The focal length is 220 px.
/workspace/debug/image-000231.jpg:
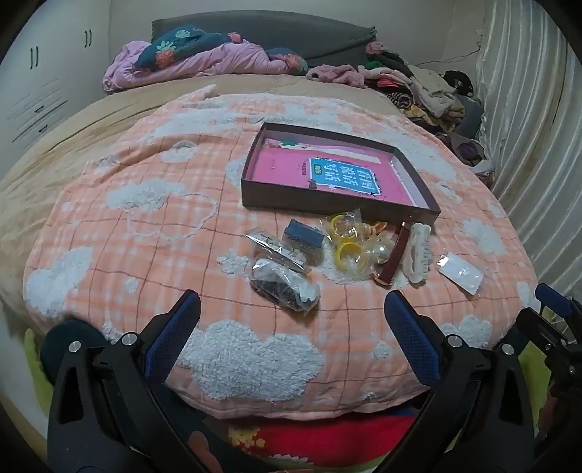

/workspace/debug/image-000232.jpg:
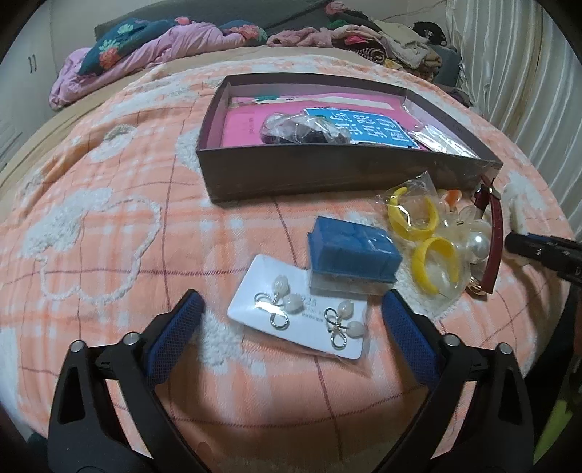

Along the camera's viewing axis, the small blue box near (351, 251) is 9.7 cm out.
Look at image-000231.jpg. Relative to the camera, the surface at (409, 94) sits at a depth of 136.1 cm.
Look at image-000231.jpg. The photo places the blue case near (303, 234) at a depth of 24.7 cm.
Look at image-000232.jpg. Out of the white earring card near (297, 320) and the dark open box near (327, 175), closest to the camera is the white earring card.
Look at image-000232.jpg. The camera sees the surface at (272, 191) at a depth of 14.8 cm.
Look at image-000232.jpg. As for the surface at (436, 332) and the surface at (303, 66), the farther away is the surface at (303, 66).
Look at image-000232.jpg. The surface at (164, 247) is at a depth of 11.9 cm.
